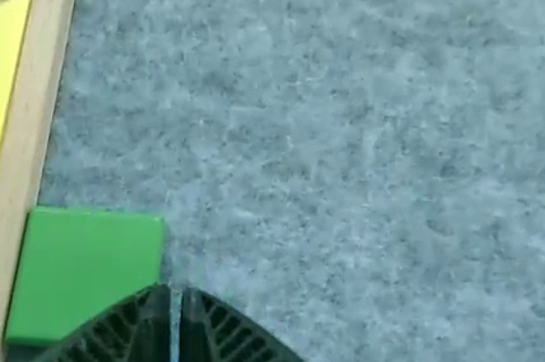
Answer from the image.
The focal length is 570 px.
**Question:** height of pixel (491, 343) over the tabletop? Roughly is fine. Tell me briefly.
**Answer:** Its height is 0cm.

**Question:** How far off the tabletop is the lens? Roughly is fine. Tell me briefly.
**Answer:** It's 15cm up.

